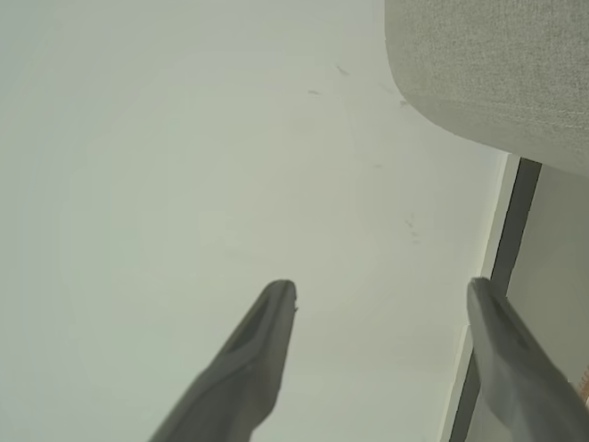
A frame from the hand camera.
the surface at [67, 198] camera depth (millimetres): 641
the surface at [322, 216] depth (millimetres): 665
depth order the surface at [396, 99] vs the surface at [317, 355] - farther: surface at [317, 355]
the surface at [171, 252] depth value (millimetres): 677
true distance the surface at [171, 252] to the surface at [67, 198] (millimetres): 141
